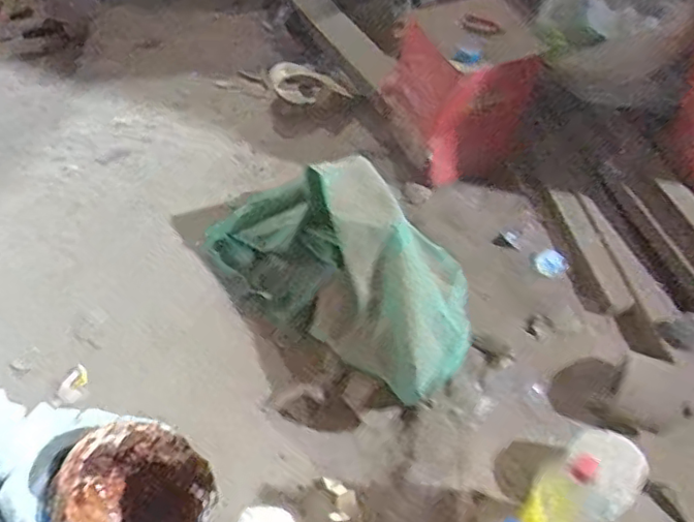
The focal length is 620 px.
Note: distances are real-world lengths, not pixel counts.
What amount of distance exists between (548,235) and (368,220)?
439 mm

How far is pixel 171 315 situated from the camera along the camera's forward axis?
1.37 meters

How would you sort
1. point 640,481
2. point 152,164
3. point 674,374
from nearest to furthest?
point 640,481 < point 674,374 < point 152,164

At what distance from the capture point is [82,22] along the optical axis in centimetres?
210.5

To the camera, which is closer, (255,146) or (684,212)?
(684,212)

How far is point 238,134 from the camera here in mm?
1744

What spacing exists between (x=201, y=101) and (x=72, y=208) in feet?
1.81

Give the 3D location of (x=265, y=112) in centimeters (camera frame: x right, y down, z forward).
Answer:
(-23.7, -43.5, 182.8)

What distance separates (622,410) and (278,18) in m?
1.64

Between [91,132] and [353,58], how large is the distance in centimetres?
76.7

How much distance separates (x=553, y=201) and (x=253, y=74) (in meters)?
1.01

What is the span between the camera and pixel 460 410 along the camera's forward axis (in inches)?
45.63

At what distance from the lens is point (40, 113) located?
1.79 m

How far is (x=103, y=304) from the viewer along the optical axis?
1.36 metres

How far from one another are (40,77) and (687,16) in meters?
1.71

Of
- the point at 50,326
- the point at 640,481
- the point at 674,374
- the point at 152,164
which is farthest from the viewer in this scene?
the point at 152,164

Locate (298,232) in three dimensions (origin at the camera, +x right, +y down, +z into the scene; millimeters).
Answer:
(-110, -66, 1420)

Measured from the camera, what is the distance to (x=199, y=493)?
384mm

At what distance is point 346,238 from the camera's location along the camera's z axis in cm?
120.0

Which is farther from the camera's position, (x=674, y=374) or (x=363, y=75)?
(x=363, y=75)

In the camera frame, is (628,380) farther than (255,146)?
No

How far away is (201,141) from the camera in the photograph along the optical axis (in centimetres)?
173.9

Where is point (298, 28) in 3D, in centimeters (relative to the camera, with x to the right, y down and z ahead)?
(-15.7, -75.8, 204.4)
